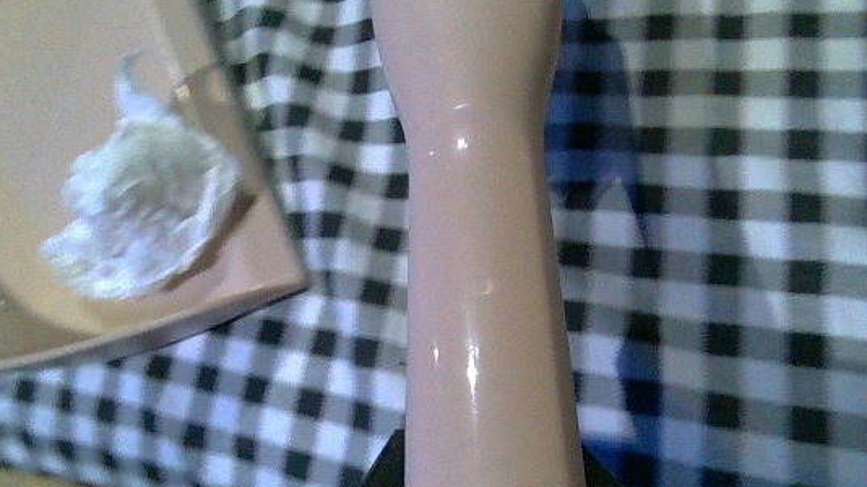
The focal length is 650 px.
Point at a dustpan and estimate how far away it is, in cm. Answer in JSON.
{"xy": [5, 109], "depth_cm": 25.8}
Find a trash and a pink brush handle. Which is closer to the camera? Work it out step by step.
Trash: at (143, 206), depth ≈ 21.8 cm
Pink brush handle: at (476, 239), depth ≈ 9.1 cm
Comparison: 9.1 < 21.8
Closer to the camera: pink brush handle
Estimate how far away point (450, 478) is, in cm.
7.8
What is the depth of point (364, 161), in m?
0.221
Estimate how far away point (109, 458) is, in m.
0.211
